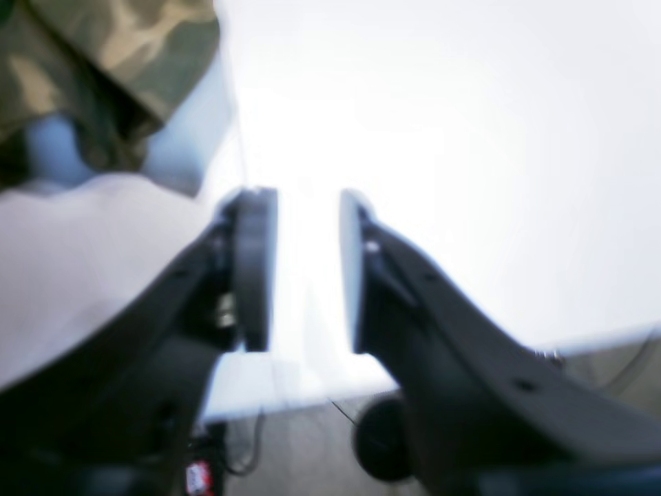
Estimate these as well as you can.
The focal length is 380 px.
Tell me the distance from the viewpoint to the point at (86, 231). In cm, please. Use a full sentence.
In camera coordinates, the point at (86, 231) has a depth of 19.1 cm.

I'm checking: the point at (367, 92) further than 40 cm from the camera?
No.

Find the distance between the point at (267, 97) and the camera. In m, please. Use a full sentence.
From the lens, the point at (267, 97) is about 0.211 m away.

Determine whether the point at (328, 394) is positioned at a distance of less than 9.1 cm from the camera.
No.

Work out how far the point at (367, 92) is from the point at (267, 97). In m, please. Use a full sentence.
From the point at (367, 92) to the point at (267, 97) it is 0.059 m.

